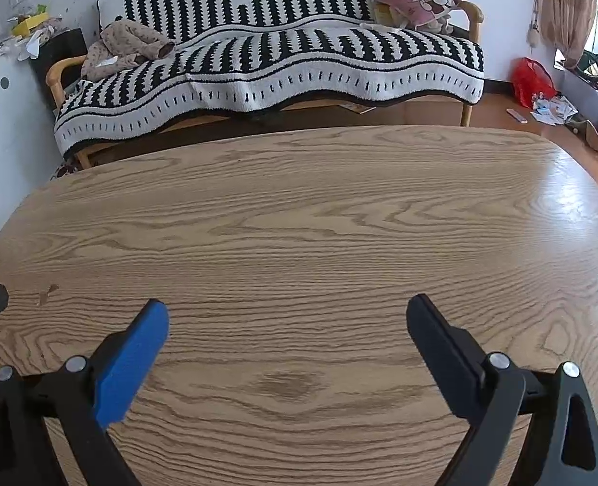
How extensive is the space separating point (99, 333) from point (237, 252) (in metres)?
0.17

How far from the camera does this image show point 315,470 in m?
0.17

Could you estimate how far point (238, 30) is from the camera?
102.4 centimetres

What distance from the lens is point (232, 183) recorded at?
0.38 meters

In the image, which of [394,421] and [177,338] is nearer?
[394,421]

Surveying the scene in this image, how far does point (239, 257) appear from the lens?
11.65 inches

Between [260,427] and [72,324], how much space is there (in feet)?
0.77

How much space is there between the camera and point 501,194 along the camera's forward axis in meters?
0.32

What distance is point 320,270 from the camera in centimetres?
27.9

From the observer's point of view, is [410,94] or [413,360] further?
[410,94]

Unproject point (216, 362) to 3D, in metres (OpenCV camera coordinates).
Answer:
(-0.068, 0.101, 0.226)

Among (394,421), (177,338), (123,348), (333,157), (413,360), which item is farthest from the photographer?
(333,157)

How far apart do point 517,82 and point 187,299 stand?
234.0cm

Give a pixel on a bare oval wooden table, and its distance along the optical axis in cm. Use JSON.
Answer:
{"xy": [311, 231], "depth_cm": 31.2}

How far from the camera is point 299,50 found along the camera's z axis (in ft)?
2.48

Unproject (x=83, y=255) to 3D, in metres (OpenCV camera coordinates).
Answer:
(-0.282, 0.022, 0.313)

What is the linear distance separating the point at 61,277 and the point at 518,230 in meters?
0.57

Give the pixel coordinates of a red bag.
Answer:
[530,80]

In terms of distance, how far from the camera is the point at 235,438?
183 millimetres
